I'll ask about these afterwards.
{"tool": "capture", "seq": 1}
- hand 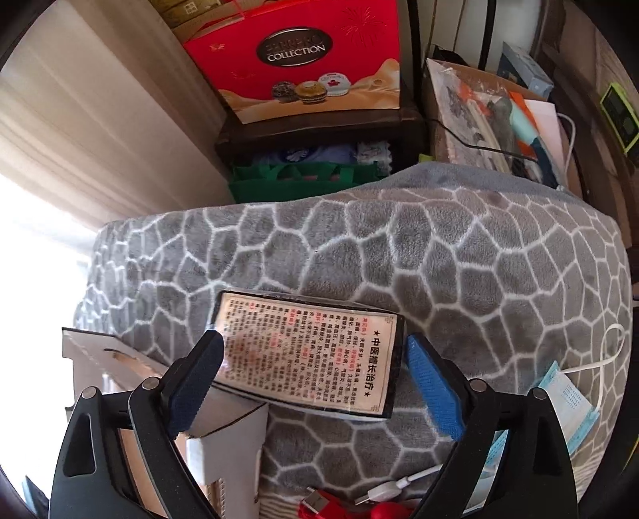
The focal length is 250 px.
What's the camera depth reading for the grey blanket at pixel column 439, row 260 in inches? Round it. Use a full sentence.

In this image, the depth of the grey blanket at pixel column 439, row 260 is roughly 5 inches.

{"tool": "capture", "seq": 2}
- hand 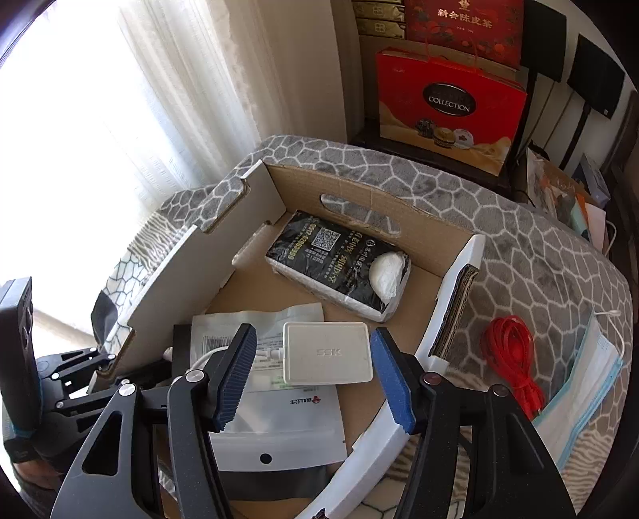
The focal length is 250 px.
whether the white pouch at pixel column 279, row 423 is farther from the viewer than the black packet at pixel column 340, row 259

no

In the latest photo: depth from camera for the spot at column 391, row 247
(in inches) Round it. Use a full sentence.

The spot at column 391, row 247 is at a depth of 7 inches.

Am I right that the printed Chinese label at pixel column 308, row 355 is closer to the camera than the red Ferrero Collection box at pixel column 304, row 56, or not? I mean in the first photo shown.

yes

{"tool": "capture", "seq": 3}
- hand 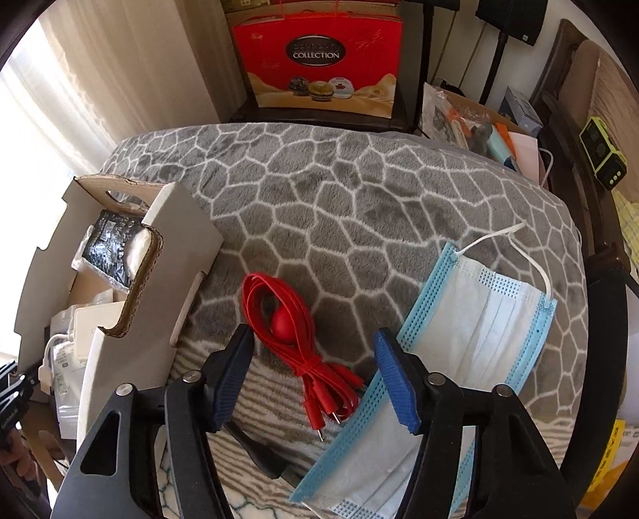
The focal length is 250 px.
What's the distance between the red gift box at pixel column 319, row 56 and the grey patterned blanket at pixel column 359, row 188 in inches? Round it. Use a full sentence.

The distance from the red gift box at pixel column 319, row 56 to the grey patterned blanket at pixel column 359, row 188 is 16 inches.

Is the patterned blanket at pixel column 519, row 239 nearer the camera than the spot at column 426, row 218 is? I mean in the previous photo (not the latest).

no

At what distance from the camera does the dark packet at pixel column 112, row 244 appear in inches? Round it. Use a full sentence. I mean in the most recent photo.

The dark packet at pixel column 112, row 244 sits 6 inches from the camera.

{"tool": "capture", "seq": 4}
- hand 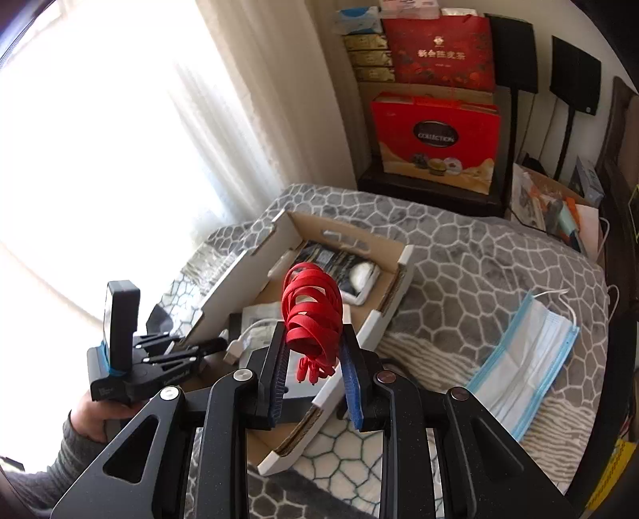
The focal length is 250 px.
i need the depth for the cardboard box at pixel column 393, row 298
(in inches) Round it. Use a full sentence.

The range from the camera to the cardboard box at pixel column 393, row 298 is 9 inches.

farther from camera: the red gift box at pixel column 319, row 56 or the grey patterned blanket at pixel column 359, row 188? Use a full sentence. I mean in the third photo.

Checking the red gift box at pixel column 319, row 56 against the grey patterned blanket at pixel column 359, row 188, the farther from the camera turns out to be the red gift box.

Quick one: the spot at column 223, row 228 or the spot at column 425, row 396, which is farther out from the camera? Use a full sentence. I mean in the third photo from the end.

Between the spot at column 425, row 396 and the spot at column 223, row 228, the object deeper in the scene is the spot at column 223, row 228.

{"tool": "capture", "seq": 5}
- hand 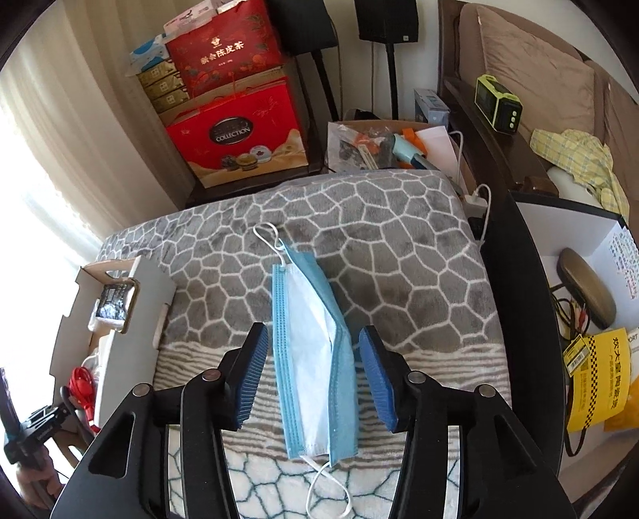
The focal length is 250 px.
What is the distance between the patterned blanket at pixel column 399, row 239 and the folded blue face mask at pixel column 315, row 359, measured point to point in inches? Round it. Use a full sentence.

The patterned blanket at pixel column 399, row 239 and the folded blue face mask at pixel column 315, row 359 sit about 5 inches from each other.

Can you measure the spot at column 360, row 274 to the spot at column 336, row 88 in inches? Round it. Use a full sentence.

Going straight from the spot at column 360, row 274 to the spot at column 336, row 88 covers 28 inches.

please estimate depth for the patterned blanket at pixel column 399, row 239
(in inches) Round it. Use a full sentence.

The range from the camera to the patterned blanket at pixel column 399, row 239 is 9 inches.

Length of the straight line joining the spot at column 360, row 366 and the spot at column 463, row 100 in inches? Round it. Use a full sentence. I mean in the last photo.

In the real scene, the spot at column 360, row 366 and the spot at column 463, row 100 are separated by 27 inches, point to point.

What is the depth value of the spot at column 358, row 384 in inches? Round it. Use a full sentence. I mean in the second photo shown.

The spot at column 358, row 384 appears at a camera distance of 6 inches.

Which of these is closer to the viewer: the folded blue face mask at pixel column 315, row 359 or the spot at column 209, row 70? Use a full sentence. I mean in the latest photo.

Looking at the folded blue face mask at pixel column 315, row 359 and the spot at column 209, row 70, what sits nearer the lens is the folded blue face mask at pixel column 315, row 359.

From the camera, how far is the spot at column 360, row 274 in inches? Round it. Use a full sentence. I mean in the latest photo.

The spot at column 360, row 274 sits 8 inches from the camera.

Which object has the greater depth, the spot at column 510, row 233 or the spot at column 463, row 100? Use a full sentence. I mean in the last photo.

Looking at the spot at column 510, row 233 and the spot at column 463, row 100, the one further back is the spot at column 463, row 100.

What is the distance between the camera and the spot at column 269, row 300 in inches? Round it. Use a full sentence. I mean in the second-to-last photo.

The range from the camera to the spot at column 269, row 300 is 13 inches.

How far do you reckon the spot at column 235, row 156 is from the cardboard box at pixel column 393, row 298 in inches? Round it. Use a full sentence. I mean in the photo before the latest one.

The segment joining the spot at column 235, row 156 and the cardboard box at pixel column 393, row 298 has a length of 16 inches.

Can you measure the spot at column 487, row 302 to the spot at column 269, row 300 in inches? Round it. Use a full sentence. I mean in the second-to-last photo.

Measured in 3D, the distance from the spot at column 487, row 302 to the spot at column 269, row 300 is 11 inches.

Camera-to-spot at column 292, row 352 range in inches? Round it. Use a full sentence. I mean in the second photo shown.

Relative to the camera, the spot at column 292, row 352 sits at a depth of 6 inches.

